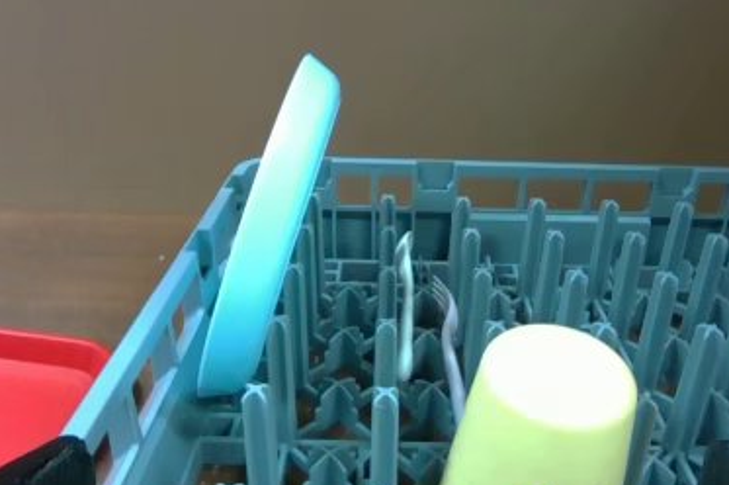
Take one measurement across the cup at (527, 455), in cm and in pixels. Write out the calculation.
Physical size ≈ 6.4 cm
Opposite edges: (453, 440), (623, 476)
Size in pixels = √((623 - 453)² + (476 - 440)²) = 174 px
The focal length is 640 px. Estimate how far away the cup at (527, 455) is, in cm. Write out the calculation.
Depth = focal length · physical size / size in pixels = 640 · 6.4 / 174 = 23.5 cm
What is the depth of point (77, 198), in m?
0.633
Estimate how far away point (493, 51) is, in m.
0.569
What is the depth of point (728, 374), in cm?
38.0
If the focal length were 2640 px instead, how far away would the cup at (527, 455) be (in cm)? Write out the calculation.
Depth = focal length · physical size / size in pixels = 2640 · 6.4 / 174 = 97.1 cm
